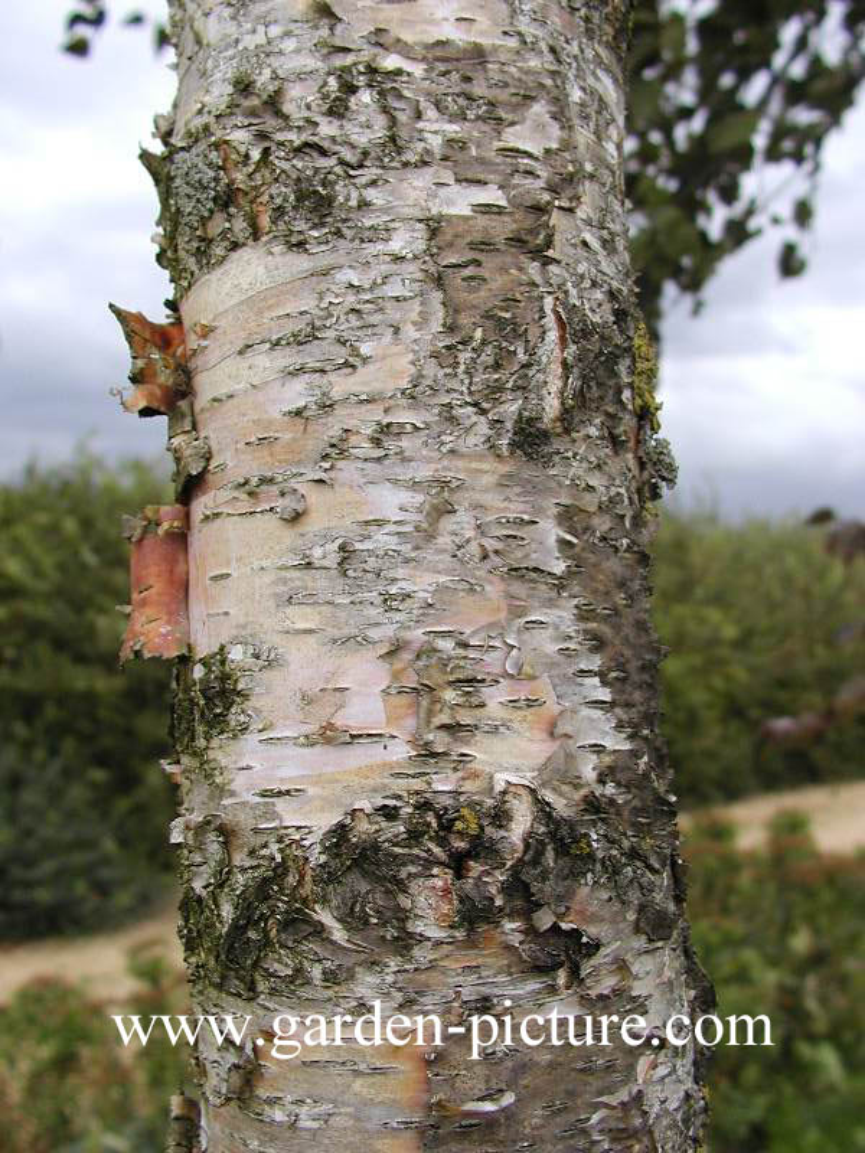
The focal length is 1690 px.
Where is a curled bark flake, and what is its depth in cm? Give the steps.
Pixel: (157, 584)
Opposite edges: (154, 656), (162, 505)
Span in the image = √((162 - 154)² + (656 - 505)²) = 151 px
Real span ≈ 6.2 cm
Distance = focal length × real span / span in the image = 1690 × 6.2 / 151 = 69.4 cm
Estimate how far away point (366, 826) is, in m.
0.606
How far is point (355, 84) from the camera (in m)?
0.643
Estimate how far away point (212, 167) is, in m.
0.662
